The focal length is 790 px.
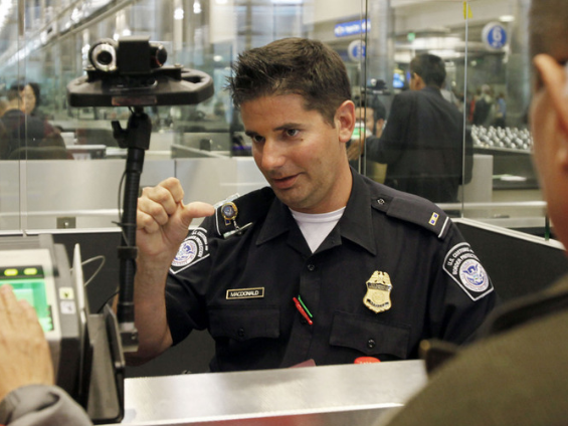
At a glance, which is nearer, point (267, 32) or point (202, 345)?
point (202, 345)

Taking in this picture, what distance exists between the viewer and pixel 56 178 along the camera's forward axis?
14.2 ft

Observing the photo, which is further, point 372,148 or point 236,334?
point 372,148

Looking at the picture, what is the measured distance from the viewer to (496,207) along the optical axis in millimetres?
4871

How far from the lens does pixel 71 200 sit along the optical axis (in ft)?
14.4

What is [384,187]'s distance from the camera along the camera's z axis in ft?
6.47

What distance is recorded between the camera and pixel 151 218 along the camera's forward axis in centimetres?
140

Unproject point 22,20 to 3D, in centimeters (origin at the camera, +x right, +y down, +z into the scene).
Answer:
(-139, -102, 409)

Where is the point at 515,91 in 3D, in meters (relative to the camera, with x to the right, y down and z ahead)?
(1.41, -0.74, 4.88)

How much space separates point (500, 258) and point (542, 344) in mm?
3349

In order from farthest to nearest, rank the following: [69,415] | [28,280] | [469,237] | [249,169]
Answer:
[249,169] → [469,237] → [28,280] → [69,415]

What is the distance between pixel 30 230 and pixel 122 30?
1254 millimetres

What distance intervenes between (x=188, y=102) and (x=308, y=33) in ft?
13.0

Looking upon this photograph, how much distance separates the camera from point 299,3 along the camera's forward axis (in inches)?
193

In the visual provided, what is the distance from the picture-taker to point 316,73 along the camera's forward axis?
179cm

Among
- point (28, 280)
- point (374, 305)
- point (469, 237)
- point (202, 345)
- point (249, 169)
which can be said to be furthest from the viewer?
point (249, 169)

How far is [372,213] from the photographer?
184 centimetres

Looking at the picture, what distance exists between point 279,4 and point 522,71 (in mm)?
1531

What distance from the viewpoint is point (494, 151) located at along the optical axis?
493cm

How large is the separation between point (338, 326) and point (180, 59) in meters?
3.31

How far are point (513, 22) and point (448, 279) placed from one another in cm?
354

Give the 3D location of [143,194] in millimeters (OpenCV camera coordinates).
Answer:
(-258, -34, 1428)

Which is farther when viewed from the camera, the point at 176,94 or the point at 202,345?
the point at 202,345
